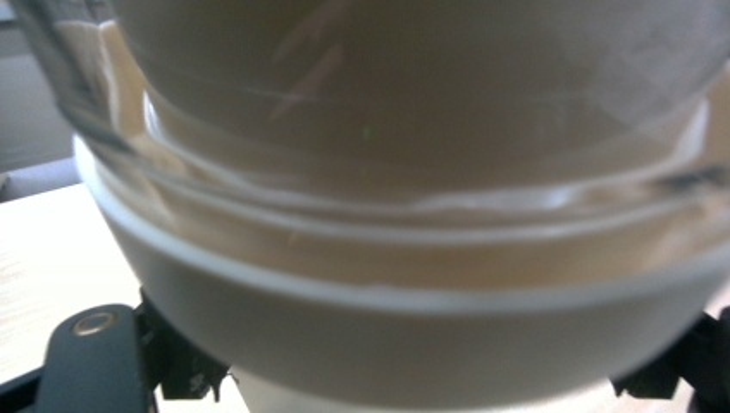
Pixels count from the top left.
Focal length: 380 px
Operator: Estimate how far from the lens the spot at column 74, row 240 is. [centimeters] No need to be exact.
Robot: Roughly 31 cm.
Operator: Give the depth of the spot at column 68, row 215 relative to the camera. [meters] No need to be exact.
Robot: The camera is 0.34 m from the spot at column 68, row 215.
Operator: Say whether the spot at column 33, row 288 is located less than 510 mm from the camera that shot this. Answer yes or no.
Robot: yes
